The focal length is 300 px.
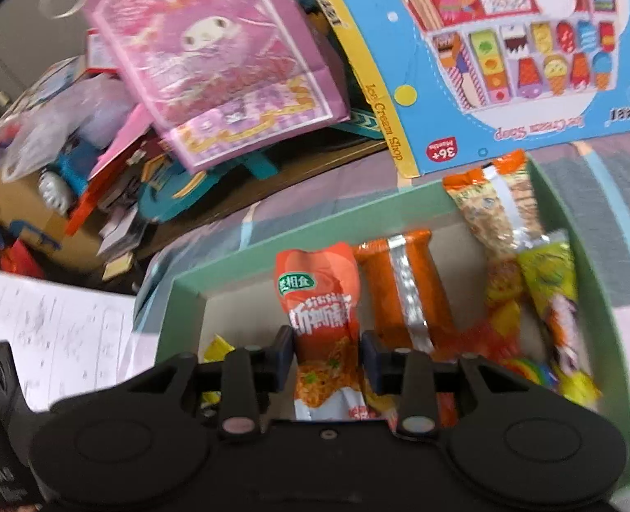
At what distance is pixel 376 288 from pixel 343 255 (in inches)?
3.24

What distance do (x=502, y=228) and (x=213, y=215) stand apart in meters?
0.389

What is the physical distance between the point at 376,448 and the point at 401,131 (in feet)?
0.897

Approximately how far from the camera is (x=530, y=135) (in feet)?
0.757

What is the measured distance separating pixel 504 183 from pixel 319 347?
15.8cm

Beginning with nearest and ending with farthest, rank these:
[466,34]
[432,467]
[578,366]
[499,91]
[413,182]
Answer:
[432,467]
[578,366]
[466,34]
[499,91]
[413,182]

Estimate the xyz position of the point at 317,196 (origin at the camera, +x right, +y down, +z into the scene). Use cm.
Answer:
(0.3, -6.9, 35.3)

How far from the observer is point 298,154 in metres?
0.397

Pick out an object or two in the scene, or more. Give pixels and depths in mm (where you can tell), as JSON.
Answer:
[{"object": "noodle pack", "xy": [497, 212], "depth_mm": 169}, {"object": "printed paper sheet", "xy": [48, 328]}, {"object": "orange noodle-snack packet", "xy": [322, 307], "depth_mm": 140}]

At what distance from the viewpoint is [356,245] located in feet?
0.874

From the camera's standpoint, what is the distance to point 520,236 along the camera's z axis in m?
0.159

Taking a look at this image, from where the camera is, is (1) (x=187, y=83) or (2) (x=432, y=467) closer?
(2) (x=432, y=467)

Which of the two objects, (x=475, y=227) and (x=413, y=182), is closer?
(x=475, y=227)

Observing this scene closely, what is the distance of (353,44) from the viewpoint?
206 millimetres

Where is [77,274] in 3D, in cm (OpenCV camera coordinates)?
(-63.6, 4.5, 63.6)

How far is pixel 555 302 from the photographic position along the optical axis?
134mm

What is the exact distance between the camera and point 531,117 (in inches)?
8.50

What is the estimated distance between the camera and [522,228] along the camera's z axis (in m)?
0.158
